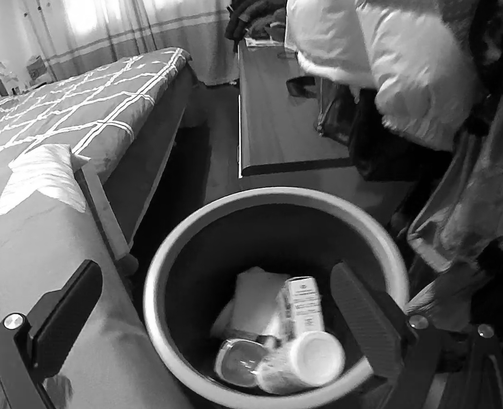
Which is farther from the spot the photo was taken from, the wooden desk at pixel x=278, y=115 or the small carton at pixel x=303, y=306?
the wooden desk
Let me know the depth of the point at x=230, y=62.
252.8cm
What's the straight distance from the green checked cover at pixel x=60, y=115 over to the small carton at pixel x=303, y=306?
135.4cm
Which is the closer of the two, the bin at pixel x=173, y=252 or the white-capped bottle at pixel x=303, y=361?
the white-capped bottle
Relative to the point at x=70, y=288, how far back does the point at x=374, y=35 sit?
11.5cm
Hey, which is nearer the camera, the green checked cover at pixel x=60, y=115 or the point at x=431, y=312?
the point at x=431, y=312
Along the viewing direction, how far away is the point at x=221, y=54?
247.3cm
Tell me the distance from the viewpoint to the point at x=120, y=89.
116.0cm
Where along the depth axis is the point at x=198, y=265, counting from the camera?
30.5cm
